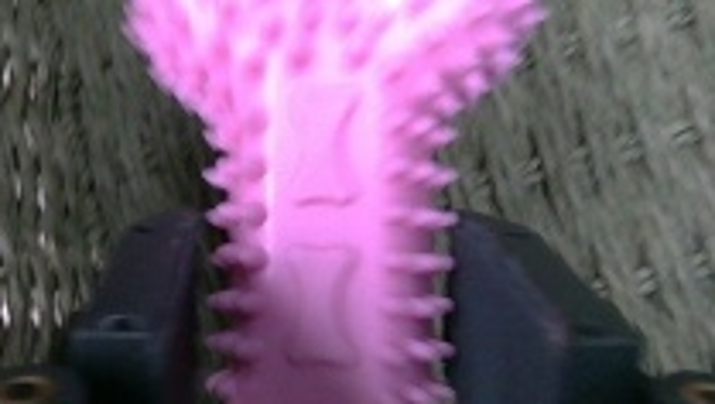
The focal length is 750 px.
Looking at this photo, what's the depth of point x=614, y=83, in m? 0.165
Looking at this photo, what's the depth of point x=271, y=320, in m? 0.079
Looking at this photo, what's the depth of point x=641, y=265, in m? 0.163
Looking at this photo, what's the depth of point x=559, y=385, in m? 0.072
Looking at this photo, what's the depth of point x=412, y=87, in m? 0.082
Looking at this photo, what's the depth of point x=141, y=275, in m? 0.080
